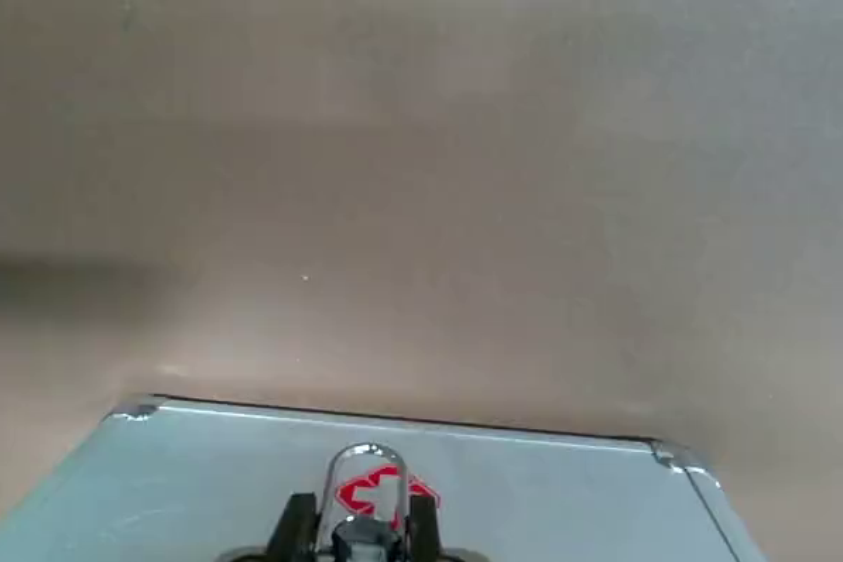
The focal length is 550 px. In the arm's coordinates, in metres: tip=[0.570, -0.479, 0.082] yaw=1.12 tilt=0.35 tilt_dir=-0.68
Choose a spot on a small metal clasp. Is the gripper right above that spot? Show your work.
Small metal clasp: pixel (362, 472)
Spot straight below the gripper: (366, 512)
Offset right in the image ≈ -0.005 m
Offset up in the image ≈ -0.008 m (as if seen from straight overhead; perspective puts the point's pixel above the landing spot)
Image right, in the arm's axes = (cos(yaw), sin(yaw)) = (cos(1.12), sin(1.12)) = (0.436, 0.900)
Image up, in the arm's axes = (-sin(yaw), cos(yaw)) = (-0.900, 0.436)
Move = offset right · image right + offset up · image up = -0.005 · (0.436, 0.900) + (-0.008) · (-0.900, 0.436) = (0.005, -0.008) m
New position = tip + move = (0.570, -0.479) + (0.005, -0.008) = (0.575, -0.487) m
Distance to move = √(0.005² + (-0.008)²) = 0.009 m
Lined up (within 0.02 m)? 0.009 < 0.02, so yes
